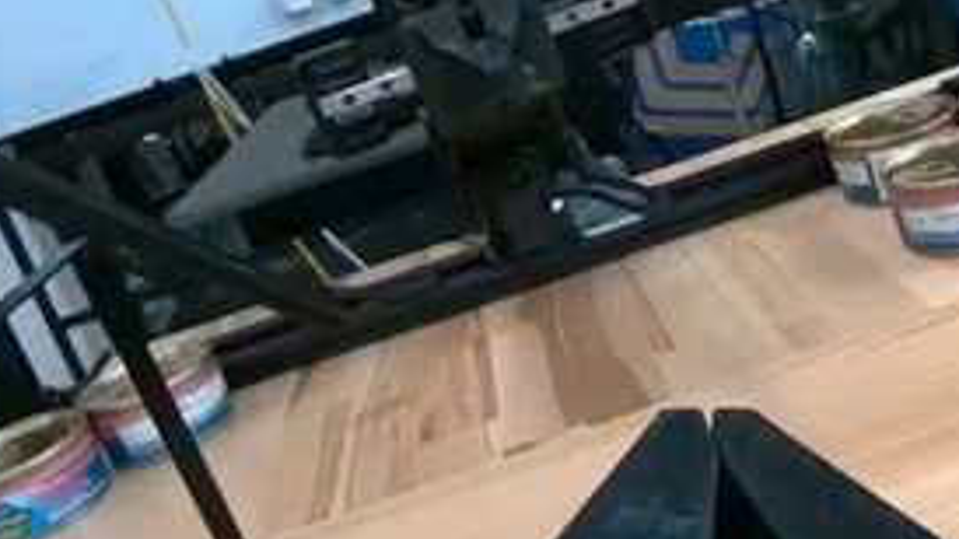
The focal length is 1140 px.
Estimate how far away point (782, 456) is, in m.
0.09
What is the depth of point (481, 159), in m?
0.75
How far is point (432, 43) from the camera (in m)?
0.56
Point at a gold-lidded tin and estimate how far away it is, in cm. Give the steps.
Location: (876, 134)
Edges: (834, 173), (954, 125)
Apparent size = √((954 − 834)² + (173 − 125)²) = 129 px
Real size ≈ 7.8 cm
Depth = focal length × real size ÷ apparent size = 1140 × 7.8 ÷ 129 = 68.9 cm
